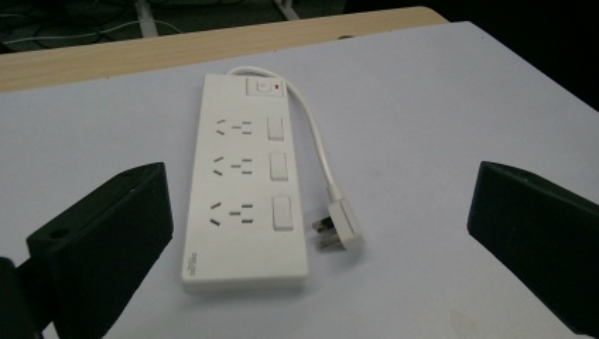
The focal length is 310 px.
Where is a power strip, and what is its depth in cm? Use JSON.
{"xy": [243, 188], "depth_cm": 24.2}
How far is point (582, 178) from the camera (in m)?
0.352
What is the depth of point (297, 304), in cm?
22.1
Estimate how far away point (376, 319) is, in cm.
22.3
